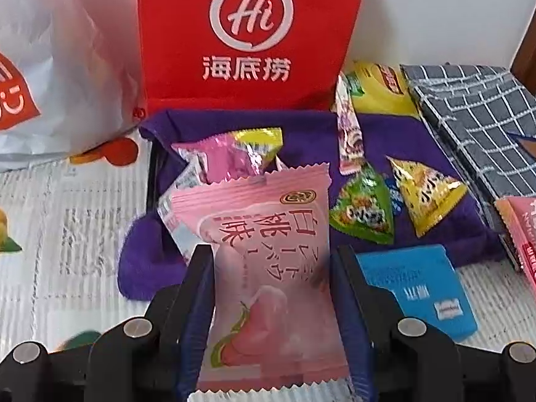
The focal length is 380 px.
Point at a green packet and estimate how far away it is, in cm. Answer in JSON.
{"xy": [363, 209], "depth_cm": 34.9}
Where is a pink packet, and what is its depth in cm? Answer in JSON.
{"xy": [274, 328], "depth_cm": 9.9}
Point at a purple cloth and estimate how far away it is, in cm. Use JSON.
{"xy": [151, 264], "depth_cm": 27.3}
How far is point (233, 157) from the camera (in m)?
0.333
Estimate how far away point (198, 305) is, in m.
0.086
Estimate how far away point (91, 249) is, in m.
0.311
